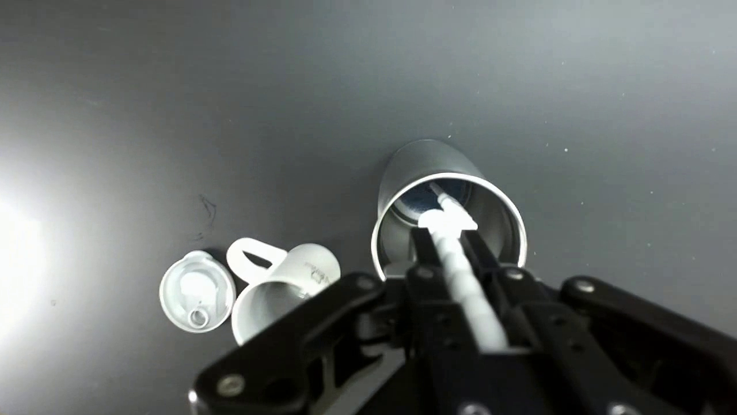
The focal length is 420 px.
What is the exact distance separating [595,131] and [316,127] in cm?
29.1

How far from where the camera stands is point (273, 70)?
0.446 meters

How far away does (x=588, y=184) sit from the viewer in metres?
0.448

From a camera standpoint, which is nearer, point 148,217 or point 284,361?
point 284,361

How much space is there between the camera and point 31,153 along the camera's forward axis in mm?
487

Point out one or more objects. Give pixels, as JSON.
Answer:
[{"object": "clear lid", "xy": [197, 294]}]

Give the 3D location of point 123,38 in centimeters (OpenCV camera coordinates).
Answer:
(-26.3, -18.2, 45.1)

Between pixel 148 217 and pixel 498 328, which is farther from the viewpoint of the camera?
pixel 148 217

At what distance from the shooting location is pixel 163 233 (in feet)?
1.626

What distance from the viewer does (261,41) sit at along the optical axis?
44.1 centimetres

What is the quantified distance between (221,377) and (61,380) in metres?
0.626

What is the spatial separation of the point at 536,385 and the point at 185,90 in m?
0.469

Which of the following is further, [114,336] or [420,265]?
[114,336]

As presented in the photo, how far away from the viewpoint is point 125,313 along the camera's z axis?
523 mm

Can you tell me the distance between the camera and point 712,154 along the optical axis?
17.03 inches

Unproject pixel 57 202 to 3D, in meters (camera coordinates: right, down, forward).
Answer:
(-0.369, -0.009, 0.497)

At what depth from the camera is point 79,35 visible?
454mm

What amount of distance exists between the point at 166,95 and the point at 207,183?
102 millimetres
